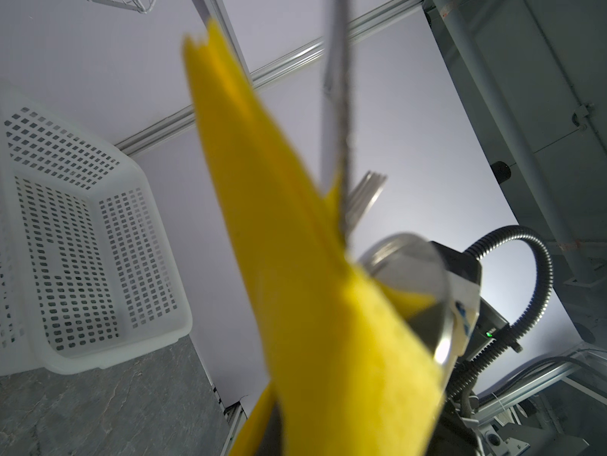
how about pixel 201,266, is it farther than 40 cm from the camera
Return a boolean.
True
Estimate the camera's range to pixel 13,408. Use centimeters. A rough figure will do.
Approx. 28 cm
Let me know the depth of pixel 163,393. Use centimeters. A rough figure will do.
Approx. 48 cm
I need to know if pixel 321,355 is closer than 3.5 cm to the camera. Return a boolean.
False
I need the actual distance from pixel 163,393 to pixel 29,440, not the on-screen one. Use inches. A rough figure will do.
Approx. 8 in
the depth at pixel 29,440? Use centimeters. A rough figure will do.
Approx. 28 cm
